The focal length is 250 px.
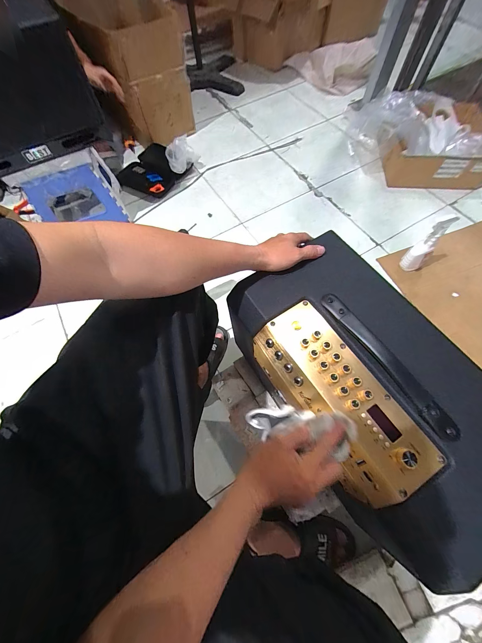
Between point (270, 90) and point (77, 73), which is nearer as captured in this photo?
point (77, 73)

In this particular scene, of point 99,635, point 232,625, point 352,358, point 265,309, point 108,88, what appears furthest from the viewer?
point 108,88

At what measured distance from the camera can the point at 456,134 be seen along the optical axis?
1141 millimetres

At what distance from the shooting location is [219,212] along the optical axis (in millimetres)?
1119

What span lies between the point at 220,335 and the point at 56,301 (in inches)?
23.30

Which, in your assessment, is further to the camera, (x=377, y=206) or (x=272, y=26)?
(x=272, y=26)

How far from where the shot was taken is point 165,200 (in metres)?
1.15

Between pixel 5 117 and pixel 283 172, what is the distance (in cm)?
101.1

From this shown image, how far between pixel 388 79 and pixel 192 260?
1753mm

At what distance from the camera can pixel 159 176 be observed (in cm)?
117.5

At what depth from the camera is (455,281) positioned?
0.94 m

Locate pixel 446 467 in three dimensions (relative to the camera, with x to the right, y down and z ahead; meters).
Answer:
(0.261, 0.185, 0.317)

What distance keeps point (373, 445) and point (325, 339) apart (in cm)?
15.5

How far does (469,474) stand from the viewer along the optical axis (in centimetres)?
31.3

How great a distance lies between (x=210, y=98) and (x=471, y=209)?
5.254 feet

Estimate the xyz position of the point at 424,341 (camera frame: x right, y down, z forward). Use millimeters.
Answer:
(290, 32, 395)

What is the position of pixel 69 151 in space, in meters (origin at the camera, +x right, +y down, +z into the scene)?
(-0.575, -0.569, 0.835)

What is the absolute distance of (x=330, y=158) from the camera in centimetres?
128.5

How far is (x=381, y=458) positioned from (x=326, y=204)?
42.57 inches

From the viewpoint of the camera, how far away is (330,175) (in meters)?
1.24

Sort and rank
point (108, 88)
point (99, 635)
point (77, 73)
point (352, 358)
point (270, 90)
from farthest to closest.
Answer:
point (270, 90) > point (108, 88) > point (77, 73) > point (352, 358) > point (99, 635)

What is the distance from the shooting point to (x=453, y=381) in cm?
36.7

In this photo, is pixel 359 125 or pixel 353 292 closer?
pixel 353 292
